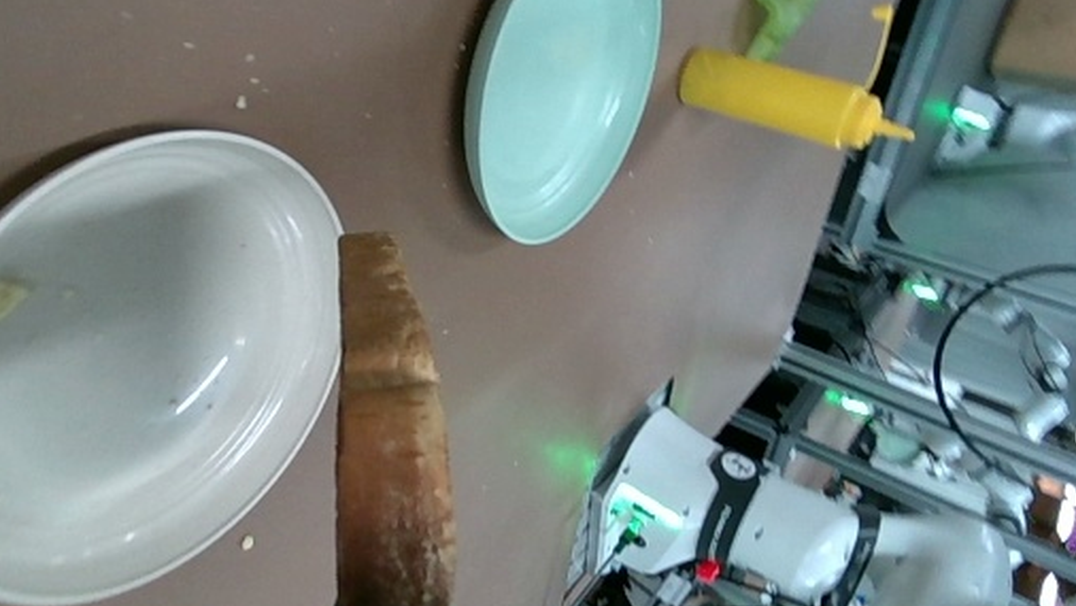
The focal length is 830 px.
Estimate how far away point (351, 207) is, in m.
0.423
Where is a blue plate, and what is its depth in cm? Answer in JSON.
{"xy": [564, 58], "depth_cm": 52.5}
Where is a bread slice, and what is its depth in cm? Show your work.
Pixel: (394, 505)
Endpoints: (339, 450), (447, 450)
Size in the image = 447 - 339 = 108 px
Physical size ≈ 1.7 cm
Distance from the camera = focal length × physical size / size in the image = 830 × 1.7 / 108 = 13.1 cm
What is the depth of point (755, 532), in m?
0.891
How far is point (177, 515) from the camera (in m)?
0.382
